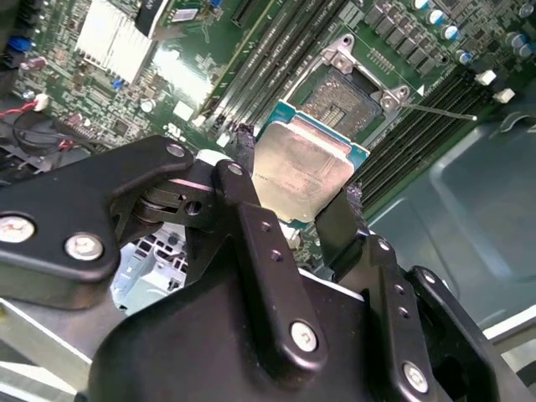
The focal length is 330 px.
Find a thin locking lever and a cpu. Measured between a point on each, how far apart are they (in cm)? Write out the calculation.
Thin locking lever: at (435, 110), depth ~ 24.6 cm
Cpu: at (306, 163), depth ~ 14.2 cm
Offset across the image ~ 12.1 cm
Depth offset = 24.6 - 14.2 = 10.4 cm
Distance = sqrt(offset across the image**2 + depth offset**2) = sqrt(12.1**2 + 10.4**2) = 16.0 cm
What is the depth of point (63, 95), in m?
0.265
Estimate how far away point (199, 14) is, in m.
0.210
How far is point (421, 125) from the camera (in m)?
0.252
